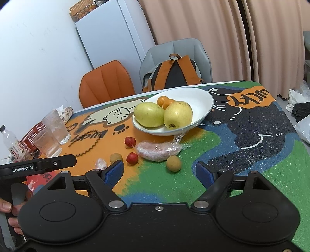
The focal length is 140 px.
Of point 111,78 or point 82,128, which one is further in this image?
point 111,78

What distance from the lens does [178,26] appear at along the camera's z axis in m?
1.227

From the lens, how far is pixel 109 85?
1.154 meters

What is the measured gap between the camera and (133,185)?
249 millimetres

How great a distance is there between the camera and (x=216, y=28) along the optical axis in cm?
112.5

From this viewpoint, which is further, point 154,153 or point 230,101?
point 230,101

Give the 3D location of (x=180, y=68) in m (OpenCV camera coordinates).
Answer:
(0.121, -0.330, 0.758)

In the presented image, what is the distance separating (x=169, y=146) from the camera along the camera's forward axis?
0.273 metres

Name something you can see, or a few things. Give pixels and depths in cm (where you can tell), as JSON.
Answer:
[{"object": "white bowl", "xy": [201, 100], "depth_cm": 36.5}, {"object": "red basket", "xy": [32, 135]}]

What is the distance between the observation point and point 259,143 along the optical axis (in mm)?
226

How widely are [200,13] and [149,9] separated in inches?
20.92

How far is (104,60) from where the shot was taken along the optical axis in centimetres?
113.9

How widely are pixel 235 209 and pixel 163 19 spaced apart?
1.651 metres

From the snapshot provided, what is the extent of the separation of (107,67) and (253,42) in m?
1.460

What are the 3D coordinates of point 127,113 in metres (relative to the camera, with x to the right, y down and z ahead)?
(-0.112, -0.050, 0.499)

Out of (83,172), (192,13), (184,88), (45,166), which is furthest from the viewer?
(192,13)

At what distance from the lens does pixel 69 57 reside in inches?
38.18

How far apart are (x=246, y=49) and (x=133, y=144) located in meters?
1.510
